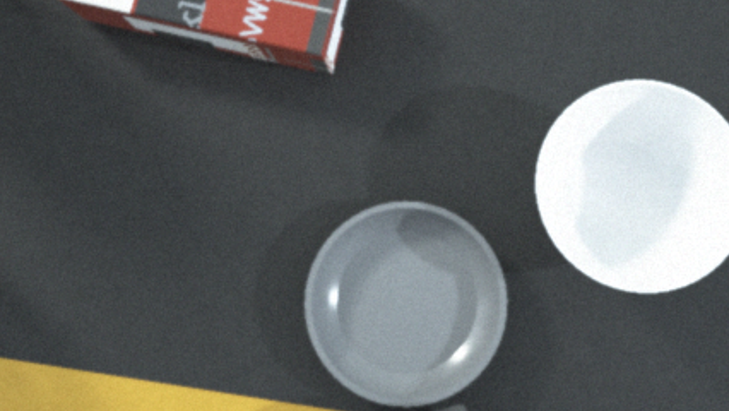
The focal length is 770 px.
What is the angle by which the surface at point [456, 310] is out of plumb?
Approx. 90 deg.
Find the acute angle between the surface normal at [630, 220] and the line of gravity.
Approx. 0 deg.
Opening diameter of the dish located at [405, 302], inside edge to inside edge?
Approx. 8.4 centimetres.
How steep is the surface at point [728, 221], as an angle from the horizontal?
Approx. 73 deg.
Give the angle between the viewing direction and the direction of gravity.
Approx. 8 deg.
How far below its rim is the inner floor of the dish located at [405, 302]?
Approx. 1.2 centimetres.
